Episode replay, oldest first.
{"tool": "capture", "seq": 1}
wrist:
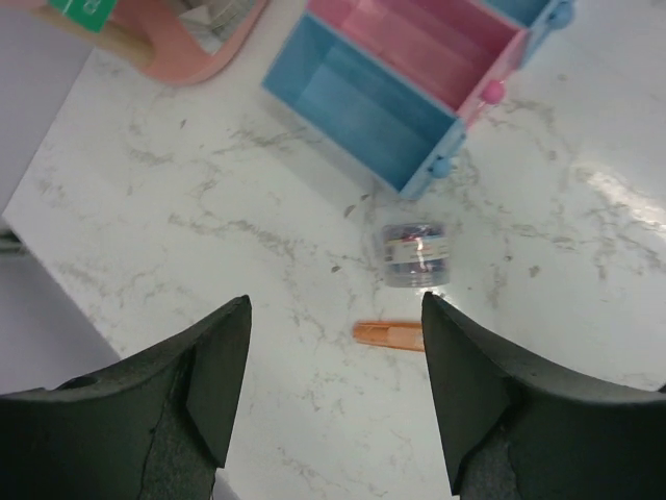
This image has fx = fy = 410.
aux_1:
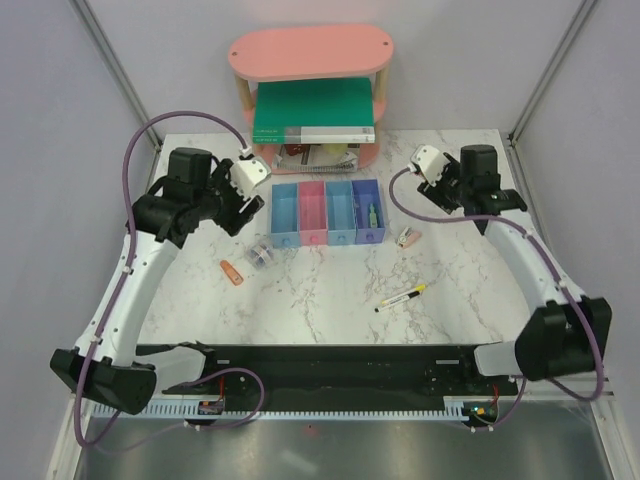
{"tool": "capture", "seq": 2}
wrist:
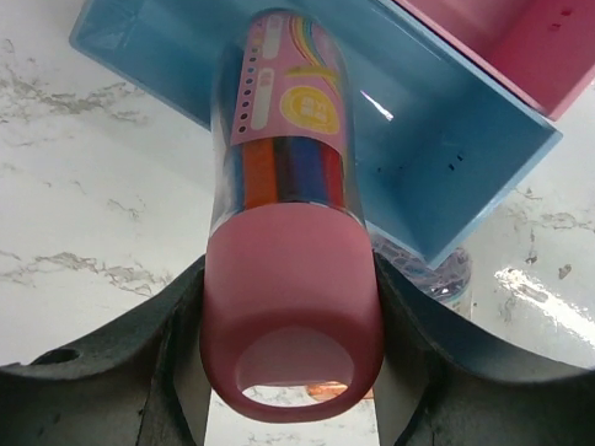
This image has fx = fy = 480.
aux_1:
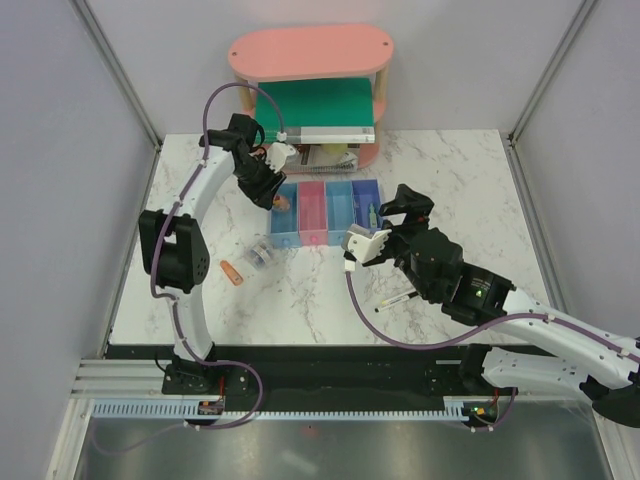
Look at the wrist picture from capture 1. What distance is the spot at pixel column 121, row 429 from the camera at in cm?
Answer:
6.3 centimetres.
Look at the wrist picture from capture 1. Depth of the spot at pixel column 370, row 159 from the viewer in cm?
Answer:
Roughly 40.3 centimetres from the viewpoint.
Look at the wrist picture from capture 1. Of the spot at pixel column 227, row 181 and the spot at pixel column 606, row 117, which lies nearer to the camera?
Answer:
The closer one is the spot at pixel column 606, row 117.
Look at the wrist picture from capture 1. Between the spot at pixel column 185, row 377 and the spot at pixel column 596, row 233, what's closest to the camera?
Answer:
The spot at pixel column 185, row 377 is closest.
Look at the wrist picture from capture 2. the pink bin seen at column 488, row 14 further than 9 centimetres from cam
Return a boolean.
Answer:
true
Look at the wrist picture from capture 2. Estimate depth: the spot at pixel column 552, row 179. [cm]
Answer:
Estimated at 27.3 centimetres.
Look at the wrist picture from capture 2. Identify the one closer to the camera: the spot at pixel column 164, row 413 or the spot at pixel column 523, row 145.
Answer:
The spot at pixel column 164, row 413 is closer to the camera.
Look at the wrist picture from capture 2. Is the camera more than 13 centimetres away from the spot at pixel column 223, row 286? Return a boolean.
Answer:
false
